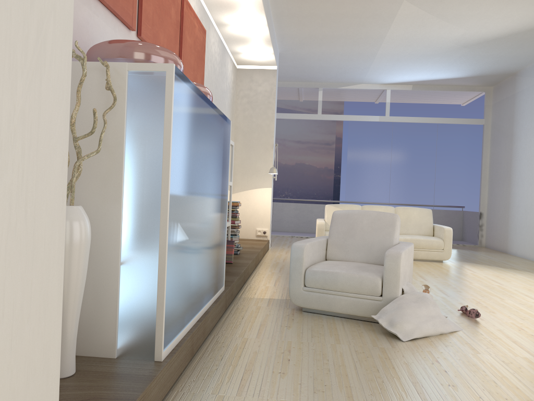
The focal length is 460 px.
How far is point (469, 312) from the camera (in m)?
3.950
